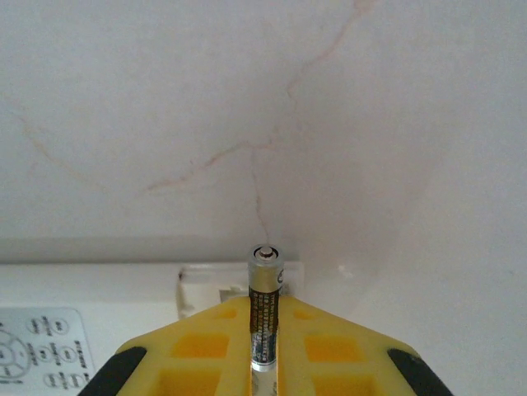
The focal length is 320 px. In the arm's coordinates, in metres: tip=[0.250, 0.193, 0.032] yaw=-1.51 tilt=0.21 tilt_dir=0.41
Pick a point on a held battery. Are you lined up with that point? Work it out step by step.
Held battery: pixel (265, 281)
Spot straight below the gripper: (266, 313)
Gap right in the picture ≈ 0.000 m
Gap up in the picture ≈ 0.014 m
Picture right, in the arm's axes = (cos(yaw), sin(yaw)) = (cos(-1.51), sin(-1.51)) = (0.061, -0.998)
Picture up, in the arm's axes = (-sin(yaw), cos(yaw)) = (0.998, 0.061)
Move = gap right × picture right + gap up × picture up = 0.000 × (0.061, -0.998) + 0.014 × (0.998, 0.061) = (0.014, 0.001) m
Goal = tip + move = (0.250, 0.193) + (0.014, 0.001) = (0.264, 0.194) m
Distance to move = √(0.014² + 0.001²) = 0.014 m
Lined up (within 0.02 m)? 0.014 < 0.02, so yes
